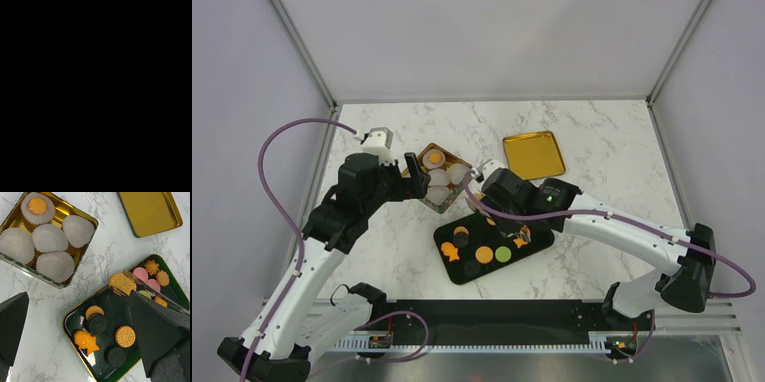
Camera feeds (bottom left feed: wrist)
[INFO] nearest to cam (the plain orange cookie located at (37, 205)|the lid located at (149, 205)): plain orange cookie
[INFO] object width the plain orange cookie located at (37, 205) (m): 0.04
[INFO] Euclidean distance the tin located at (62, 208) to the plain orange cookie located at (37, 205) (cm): 6
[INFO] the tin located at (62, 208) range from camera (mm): 406
